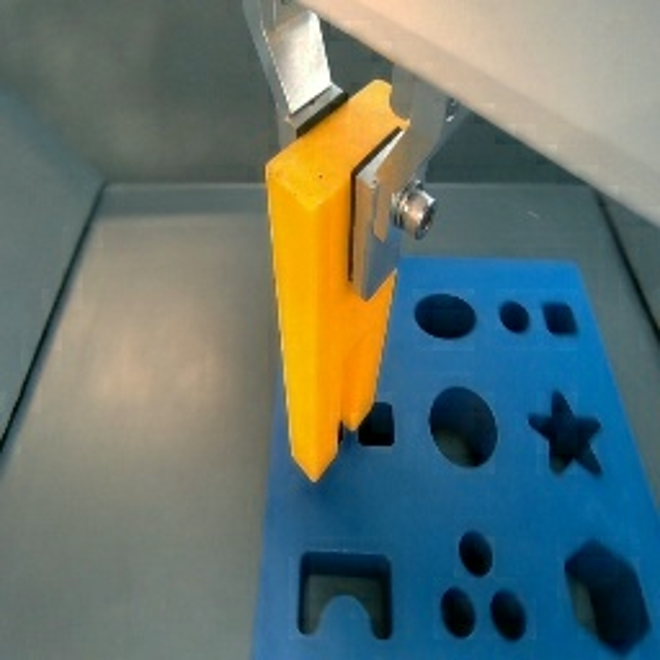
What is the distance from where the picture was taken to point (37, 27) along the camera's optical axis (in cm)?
35.8

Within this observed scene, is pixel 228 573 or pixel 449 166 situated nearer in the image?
pixel 228 573

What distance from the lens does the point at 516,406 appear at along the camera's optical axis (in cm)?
26.3

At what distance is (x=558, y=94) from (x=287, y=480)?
8.43 inches

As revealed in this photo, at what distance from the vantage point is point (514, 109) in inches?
2.69

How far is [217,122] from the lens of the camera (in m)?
0.403

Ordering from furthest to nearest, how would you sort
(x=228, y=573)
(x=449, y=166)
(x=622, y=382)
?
1. (x=449, y=166)
2. (x=622, y=382)
3. (x=228, y=573)

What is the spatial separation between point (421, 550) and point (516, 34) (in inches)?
8.19

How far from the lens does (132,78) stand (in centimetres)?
38.0

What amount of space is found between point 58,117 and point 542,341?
472 millimetres

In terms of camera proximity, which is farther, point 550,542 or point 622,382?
point 622,382

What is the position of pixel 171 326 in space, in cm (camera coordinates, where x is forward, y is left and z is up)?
(35.7, 13.4, 0.2)

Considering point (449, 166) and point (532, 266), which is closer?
point (532, 266)

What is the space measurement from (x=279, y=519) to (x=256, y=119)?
11.72 inches

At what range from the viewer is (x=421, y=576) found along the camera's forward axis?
220 mm

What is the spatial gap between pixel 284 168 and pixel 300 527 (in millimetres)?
166

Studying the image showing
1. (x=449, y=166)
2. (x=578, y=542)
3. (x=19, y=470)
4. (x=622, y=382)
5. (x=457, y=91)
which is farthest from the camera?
(x=449, y=166)

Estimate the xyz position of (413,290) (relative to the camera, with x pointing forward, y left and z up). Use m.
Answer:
(0.307, -0.069, 0.023)

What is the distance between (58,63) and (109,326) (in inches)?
7.72

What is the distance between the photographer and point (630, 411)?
313 millimetres

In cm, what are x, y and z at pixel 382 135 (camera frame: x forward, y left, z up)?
(12.5, -1.9, 4.6)

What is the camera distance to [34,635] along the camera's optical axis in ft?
0.828

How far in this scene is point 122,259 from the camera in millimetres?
393
